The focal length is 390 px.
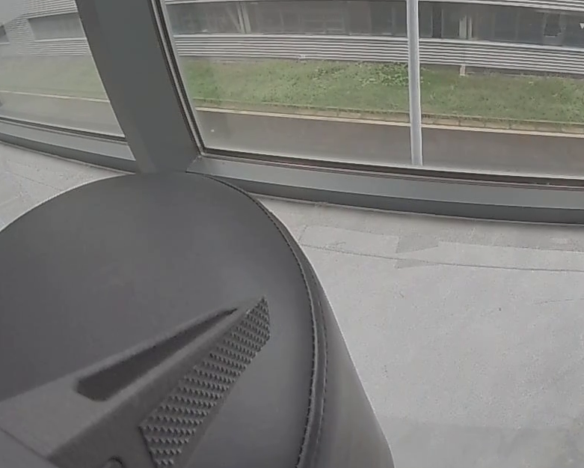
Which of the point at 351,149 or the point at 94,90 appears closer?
the point at 351,149

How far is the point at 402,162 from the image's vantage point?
80.0 centimetres

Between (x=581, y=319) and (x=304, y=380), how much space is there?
1.917 feet

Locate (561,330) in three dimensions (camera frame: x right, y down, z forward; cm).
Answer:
(41.9, 18.9, 55.0)

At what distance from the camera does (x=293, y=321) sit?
0.22m

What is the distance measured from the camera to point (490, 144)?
0.68 m

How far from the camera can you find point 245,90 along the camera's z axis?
0.82m

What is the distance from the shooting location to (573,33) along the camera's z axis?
448 mm

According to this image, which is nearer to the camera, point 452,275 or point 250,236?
point 250,236

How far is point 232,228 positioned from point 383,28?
502 mm

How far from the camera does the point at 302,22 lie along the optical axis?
649 mm

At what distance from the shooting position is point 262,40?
71.3 centimetres

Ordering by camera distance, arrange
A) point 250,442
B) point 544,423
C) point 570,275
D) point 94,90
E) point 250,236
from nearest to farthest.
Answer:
point 250,442 → point 250,236 → point 544,423 → point 570,275 → point 94,90

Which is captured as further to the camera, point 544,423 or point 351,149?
point 351,149

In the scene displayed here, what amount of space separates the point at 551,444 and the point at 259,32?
2.759ft

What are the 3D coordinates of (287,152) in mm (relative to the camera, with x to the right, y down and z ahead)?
(-14, -184, 914)

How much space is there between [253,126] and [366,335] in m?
0.51

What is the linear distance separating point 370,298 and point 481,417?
271 millimetres

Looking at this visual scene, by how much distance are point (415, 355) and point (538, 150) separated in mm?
453

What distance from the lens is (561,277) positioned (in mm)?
604

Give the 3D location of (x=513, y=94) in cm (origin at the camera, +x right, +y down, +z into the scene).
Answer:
(38.6, -23.6, 57.9)

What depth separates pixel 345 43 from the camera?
644 millimetres

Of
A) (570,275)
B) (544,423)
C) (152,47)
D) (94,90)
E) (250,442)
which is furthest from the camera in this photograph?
(94,90)
